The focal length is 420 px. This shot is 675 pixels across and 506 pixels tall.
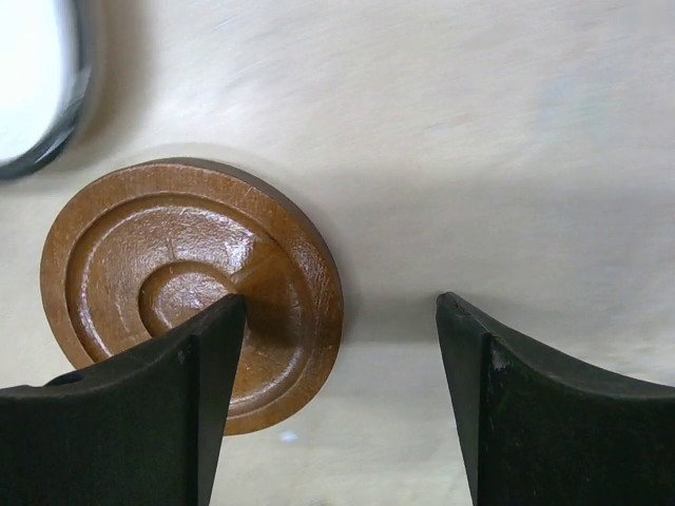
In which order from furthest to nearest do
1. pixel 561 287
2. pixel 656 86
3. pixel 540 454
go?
pixel 561 287 → pixel 656 86 → pixel 540 454

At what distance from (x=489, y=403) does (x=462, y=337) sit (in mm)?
25

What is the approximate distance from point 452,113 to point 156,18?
94 millimetres

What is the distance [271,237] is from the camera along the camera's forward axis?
139 mm

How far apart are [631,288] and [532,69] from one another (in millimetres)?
84

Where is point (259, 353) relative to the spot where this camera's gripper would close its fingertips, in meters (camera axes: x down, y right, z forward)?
(0.020, -0.031, 0.005)

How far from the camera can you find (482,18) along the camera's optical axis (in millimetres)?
118

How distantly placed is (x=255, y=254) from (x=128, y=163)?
0.172 feet

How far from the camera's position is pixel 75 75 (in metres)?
0.114

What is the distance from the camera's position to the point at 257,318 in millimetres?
150

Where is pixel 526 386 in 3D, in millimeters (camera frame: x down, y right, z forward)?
(24, 35, 78)

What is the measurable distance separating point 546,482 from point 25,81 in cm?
17.1

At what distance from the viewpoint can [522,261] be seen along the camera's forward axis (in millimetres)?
144

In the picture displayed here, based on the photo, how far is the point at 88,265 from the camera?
5.86 inches

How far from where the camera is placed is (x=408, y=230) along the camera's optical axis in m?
0.142

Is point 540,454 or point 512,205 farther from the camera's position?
point 512,205

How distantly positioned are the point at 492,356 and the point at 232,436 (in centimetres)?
13.0

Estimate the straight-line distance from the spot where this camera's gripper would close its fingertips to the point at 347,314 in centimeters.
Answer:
0.7

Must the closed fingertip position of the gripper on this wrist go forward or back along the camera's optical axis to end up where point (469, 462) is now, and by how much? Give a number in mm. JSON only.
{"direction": "back", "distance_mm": 34}

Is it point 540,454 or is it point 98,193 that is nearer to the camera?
point 540,454

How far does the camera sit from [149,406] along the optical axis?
7.7 cm

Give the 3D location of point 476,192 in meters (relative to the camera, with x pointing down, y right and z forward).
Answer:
(-0.022, 0.043, 0.136)

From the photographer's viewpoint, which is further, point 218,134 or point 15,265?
point 15,265

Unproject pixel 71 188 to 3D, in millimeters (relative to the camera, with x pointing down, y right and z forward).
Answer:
(-24, -95, 142)

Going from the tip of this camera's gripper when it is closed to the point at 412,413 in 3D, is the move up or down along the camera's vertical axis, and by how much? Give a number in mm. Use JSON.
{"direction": "down", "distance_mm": 48}

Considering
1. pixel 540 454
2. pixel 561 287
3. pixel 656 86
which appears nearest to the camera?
pixel 540 454

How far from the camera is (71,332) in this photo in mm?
156
